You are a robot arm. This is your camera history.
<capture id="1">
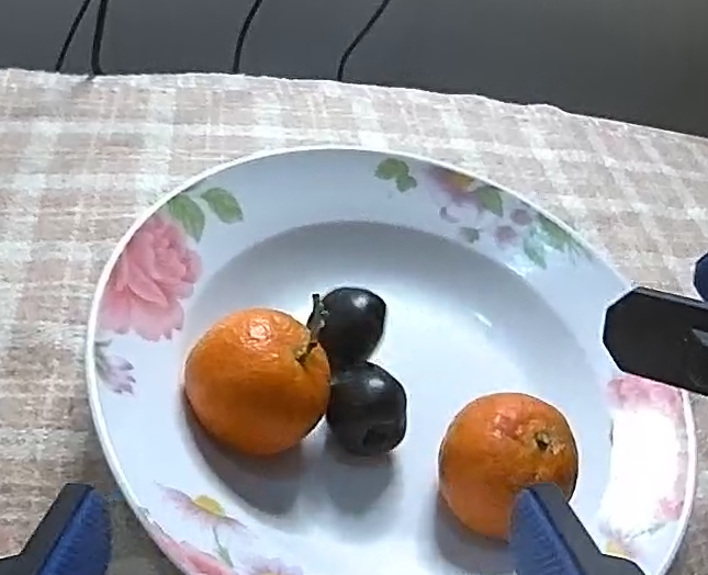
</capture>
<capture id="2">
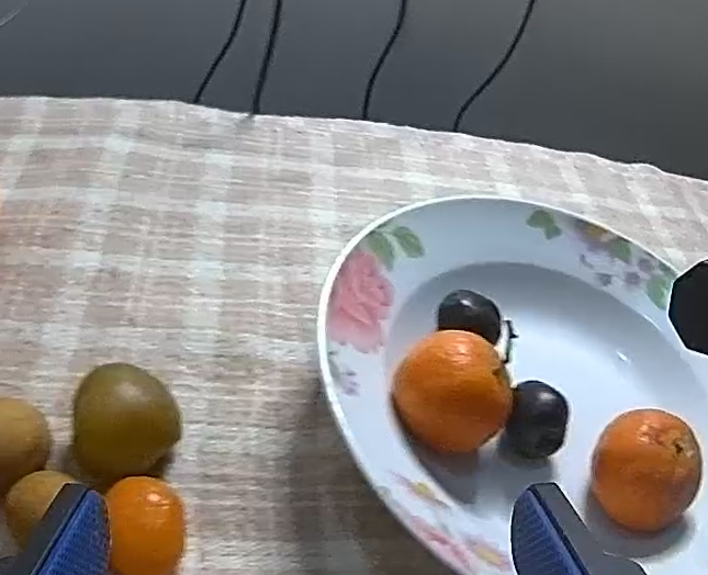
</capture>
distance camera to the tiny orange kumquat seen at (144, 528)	6 inches
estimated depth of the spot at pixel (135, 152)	12 inches
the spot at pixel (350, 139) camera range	14 inches
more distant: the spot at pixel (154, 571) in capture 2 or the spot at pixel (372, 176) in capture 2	The spot at pixel (372, 176) in capture 2
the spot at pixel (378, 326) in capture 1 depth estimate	8 inches
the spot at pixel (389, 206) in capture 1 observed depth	9 inches
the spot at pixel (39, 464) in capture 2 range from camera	7 inches
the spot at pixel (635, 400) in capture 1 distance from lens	8 inches
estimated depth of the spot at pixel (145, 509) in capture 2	6 inches
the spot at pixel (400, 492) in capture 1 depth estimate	7 inches
